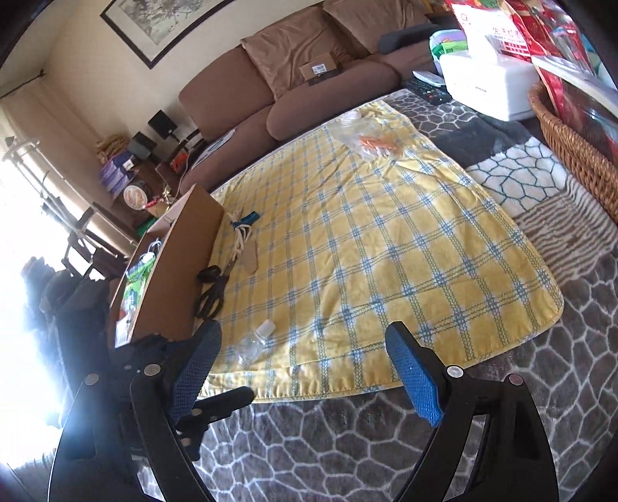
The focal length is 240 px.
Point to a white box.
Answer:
(491, 89)

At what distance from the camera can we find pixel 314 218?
315mm

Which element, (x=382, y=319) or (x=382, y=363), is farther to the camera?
(x=382, y=319)

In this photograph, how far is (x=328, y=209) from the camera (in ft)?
1.016

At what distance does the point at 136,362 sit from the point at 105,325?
4.6cm

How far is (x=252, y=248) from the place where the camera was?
353 millimetres

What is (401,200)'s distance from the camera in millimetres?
252

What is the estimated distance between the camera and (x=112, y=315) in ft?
1.202

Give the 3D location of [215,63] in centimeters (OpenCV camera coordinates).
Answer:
(-60.3, -131.3, 113.9)

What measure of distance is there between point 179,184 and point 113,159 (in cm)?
97.6

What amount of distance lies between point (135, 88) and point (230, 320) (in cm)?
216.9

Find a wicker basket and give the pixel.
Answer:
[572,135]

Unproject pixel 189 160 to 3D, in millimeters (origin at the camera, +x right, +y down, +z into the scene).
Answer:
(-710, -597, 1271)

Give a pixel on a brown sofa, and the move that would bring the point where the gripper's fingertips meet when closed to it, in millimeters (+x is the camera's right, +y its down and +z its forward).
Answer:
(294, 77), offset (-57, -1080, 973)

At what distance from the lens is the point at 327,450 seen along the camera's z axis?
0.140m

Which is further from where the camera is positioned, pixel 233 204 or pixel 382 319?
pixel 233 204

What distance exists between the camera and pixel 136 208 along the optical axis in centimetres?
158.9

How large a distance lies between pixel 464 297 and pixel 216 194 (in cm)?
63.3

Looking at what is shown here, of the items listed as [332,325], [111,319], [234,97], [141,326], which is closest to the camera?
[332,325]

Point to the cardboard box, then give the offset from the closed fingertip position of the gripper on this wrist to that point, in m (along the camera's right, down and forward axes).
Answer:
(174, 267), offset (-0.198, -0.020, 0.195)

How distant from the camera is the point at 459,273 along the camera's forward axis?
16.8 centimetres
